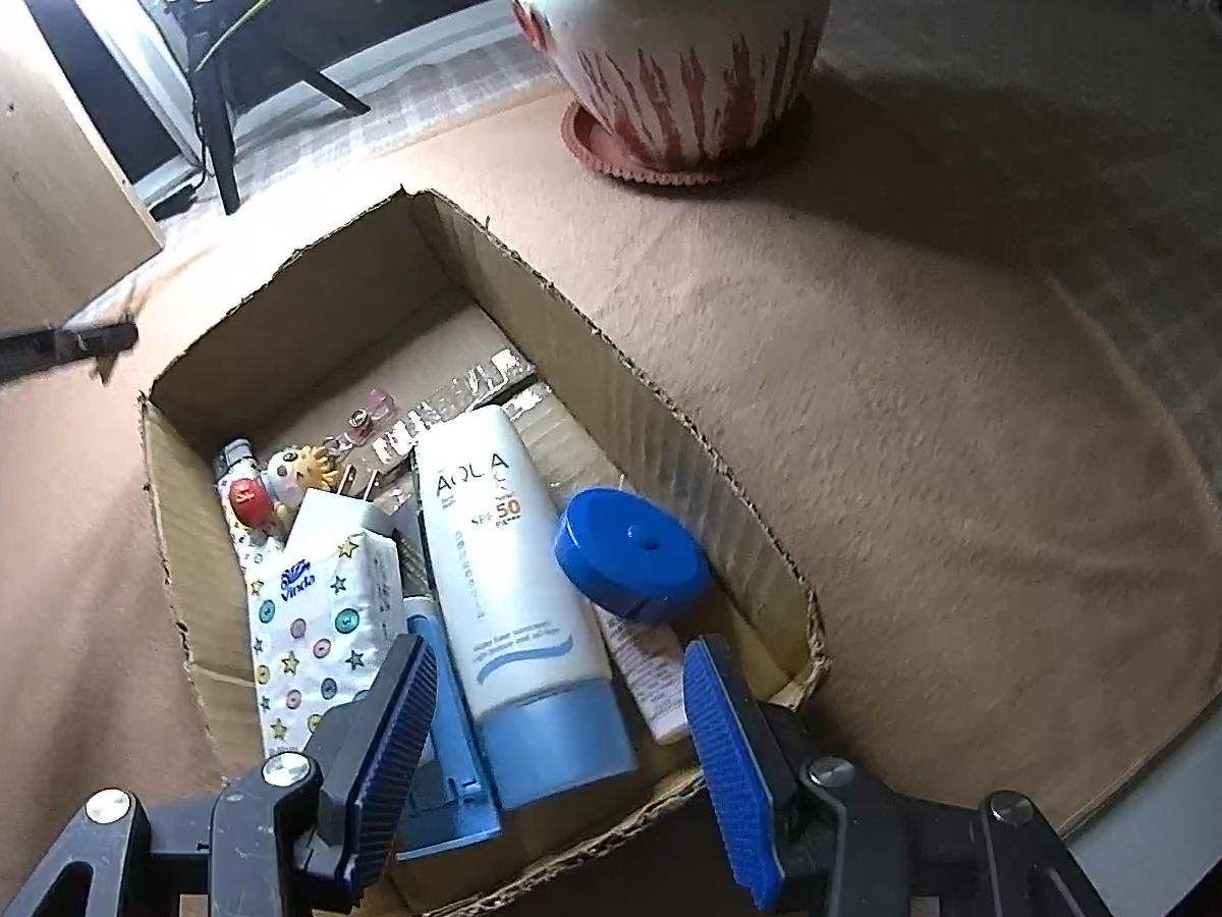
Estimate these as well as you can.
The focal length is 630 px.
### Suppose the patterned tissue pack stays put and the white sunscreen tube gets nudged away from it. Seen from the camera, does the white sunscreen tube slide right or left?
right

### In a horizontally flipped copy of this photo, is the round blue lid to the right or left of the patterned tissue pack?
left

